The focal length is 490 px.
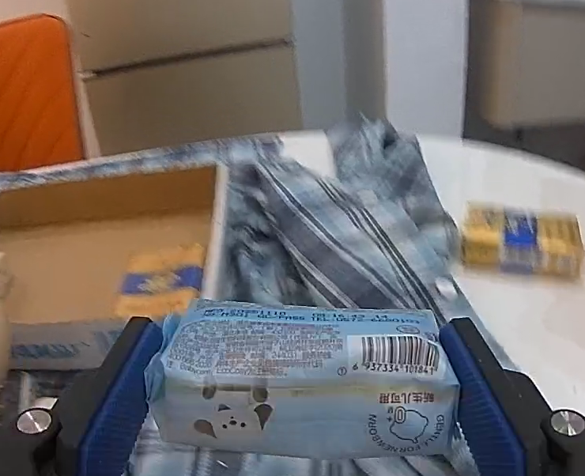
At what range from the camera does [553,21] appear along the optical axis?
3.816 ft

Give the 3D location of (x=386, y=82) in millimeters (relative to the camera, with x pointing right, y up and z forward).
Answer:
(253, 413, 1236)

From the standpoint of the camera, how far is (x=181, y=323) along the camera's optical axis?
4.60 inches

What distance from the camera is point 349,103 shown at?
1.68 m

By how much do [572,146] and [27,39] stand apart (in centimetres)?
212.9

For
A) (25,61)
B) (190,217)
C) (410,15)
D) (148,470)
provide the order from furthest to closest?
1. (410,15)
2. (25,61)
3. (190,217)
4. (148,470)

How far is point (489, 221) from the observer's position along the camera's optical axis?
0.32 m

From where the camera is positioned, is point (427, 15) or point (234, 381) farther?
point (427, 15)

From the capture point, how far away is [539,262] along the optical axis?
0.30 meters

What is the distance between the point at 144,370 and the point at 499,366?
0.248 ft

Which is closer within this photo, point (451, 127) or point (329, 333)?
point (329, 333)

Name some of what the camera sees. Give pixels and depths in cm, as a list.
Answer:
- yellow-blue pack [523,248]: 29.8 cm
- white table [538,336]: 25.8 cm
- small yellow-and-blue packet [160,285]: 29.6 cm
- light blue tissue pack [305,387]: 10.1 cm
- blue plaid shirt [333,233]: 31.2 cm
- open cardboard box [100,233]: 39.0 cm

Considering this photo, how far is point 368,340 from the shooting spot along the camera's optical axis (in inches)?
4.26

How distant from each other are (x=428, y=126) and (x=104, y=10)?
0.92m

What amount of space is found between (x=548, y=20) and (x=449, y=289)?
126.4 centimetres

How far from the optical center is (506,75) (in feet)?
4.11

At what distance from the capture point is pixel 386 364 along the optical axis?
0.10 metres

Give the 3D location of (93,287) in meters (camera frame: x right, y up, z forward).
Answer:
(-0.143, -0.038, 0.330)
